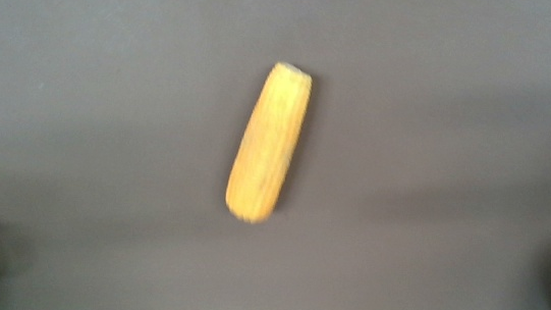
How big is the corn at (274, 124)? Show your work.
Physical size ≈ 15.5 cm
Edge pixels: (243, 219), (294, 66)
Size in pixels = √((294 − 243)² + (219 − 66)²) = 161 px
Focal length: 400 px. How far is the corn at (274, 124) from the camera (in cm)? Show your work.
Depth = focal length × physical size / size in pixels = 400 × 15.5 / 161 = 38.5 cm
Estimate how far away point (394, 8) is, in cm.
35.6
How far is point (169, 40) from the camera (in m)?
0.38
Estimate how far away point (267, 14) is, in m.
0.36
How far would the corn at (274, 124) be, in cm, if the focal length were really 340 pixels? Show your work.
Depth = focal length × physical size / size in pixels = 340 × 15.5 / 161 = 32.7 cm
